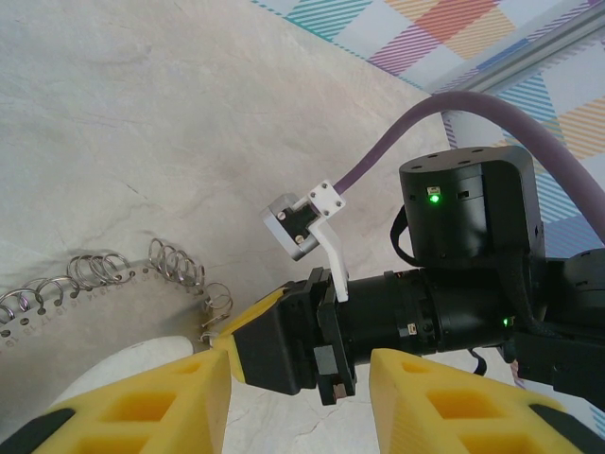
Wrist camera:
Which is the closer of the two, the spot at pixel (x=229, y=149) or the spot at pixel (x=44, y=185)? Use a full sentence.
For the spot at pixel (x=229, y=149) versus the spot at pixel (x=44, y=185), closer to the camera is the spot at pixel (x=44, y=185).

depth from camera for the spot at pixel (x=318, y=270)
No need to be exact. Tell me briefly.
The spot at pixel (x=318, y=270) sits 28 centimeters from the camera.

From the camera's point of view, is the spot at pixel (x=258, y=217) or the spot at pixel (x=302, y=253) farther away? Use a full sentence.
Measured from the camera, the farther of the spot at pixel (x=302, y=253) and the spot at pixel (x=258, y=217) is the spot at pixel (x=258, y=217).

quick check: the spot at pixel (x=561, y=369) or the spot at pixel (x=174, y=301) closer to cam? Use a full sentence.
Weighing the spot at pixel (x=561, y=369) against the spot at pixel (x=174, y=301) for camera distance, the nearer is the spot at pixel (x=561, y=369).

